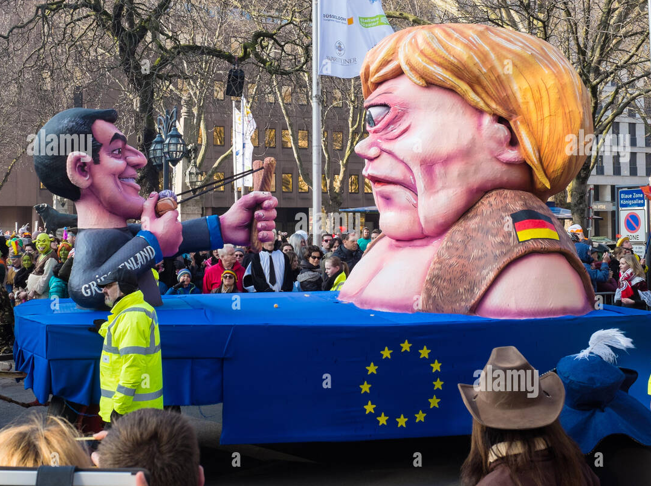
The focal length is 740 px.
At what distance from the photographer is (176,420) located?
203cm

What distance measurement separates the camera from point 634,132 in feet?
175

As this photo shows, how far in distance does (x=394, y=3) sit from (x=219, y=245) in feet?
48.5

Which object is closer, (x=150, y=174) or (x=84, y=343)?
(x=84, y=343)

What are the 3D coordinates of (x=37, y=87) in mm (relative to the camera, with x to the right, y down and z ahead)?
(-5274, -2853, 13633)

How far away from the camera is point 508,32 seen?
20.9ft

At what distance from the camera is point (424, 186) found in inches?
244

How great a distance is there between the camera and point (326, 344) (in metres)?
5.31

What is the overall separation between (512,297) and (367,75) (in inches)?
100

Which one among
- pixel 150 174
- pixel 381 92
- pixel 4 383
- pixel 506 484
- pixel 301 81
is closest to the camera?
pixel 506 484

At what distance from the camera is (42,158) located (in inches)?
243

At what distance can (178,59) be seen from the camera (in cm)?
1376

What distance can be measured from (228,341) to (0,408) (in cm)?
405

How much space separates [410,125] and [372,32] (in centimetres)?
508

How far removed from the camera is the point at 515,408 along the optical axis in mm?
2269

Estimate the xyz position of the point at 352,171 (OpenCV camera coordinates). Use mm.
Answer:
(1606, -4320, 44745)

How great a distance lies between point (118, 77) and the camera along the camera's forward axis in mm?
15059

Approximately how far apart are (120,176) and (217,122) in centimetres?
3467

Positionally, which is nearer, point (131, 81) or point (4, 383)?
point (4, 383)

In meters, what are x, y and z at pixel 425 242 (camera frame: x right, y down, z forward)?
(0.86, 0.00, 6.41)

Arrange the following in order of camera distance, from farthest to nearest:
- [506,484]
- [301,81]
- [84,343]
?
[301,81] > [84,343] > [506,484]

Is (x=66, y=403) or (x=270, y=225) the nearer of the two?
(x=66, y=403)

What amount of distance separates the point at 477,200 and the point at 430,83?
41.8 inches
